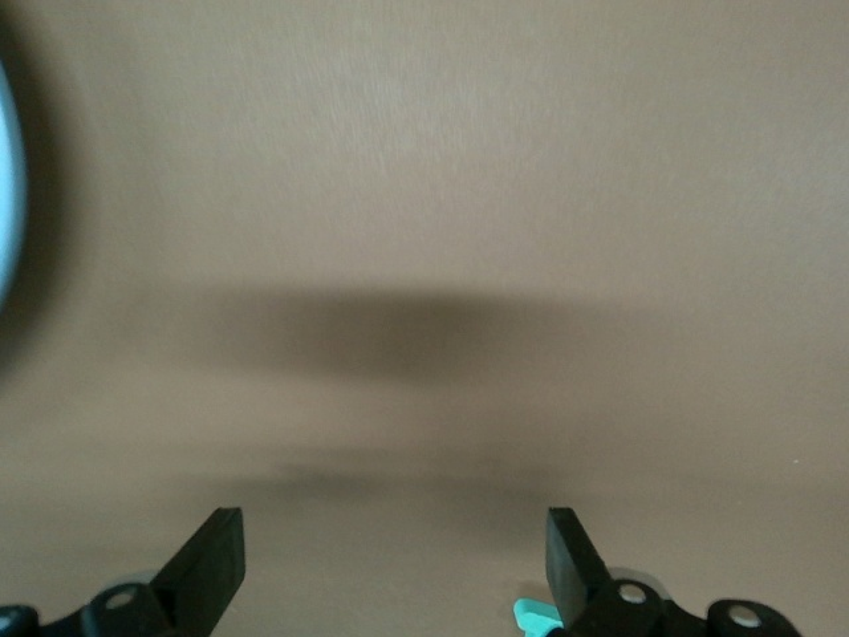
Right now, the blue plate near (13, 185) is 15cm from the gripper tips.
